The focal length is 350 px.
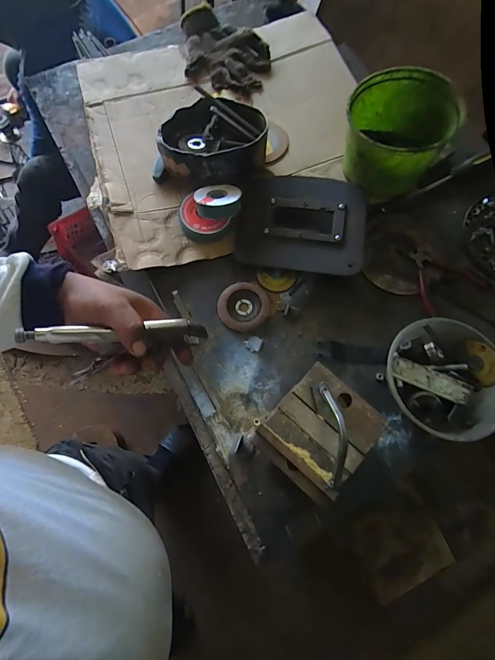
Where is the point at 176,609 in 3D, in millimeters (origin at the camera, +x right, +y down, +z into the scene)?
(-248, 974, 1231)

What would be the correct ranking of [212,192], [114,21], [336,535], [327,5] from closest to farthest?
[212,192]
[114,21]
[336,535]
[327,5]

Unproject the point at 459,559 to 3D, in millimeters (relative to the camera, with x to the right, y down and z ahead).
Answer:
(695, 752, 1167)

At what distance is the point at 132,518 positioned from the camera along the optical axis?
33.0 cm

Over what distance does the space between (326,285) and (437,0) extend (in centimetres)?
146.6

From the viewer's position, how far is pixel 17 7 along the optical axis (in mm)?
842

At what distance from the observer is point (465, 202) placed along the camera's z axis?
26.03 inches

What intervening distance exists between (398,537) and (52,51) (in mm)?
1794

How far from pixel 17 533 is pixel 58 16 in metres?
1.186

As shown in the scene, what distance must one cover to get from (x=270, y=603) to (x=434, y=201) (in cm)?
130.3

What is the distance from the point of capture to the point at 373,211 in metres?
0.656

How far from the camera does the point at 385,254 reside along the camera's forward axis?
63.4 centimetres

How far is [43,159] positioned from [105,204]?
0.680 meters

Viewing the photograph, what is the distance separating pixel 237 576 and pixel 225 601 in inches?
3.27

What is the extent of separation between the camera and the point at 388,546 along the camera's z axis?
3.839ft

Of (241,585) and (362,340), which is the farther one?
(241,585)

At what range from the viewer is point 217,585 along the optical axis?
49.74 inches

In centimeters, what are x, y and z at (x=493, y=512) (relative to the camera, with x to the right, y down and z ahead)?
(84.0, 62.3, 121.3)

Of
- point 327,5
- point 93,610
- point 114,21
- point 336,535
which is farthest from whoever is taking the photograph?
point 327,5

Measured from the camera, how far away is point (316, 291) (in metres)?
0.598

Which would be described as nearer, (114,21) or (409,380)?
(409,380)

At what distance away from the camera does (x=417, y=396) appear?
19.81 inches

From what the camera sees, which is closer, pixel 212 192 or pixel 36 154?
pixel 212 192
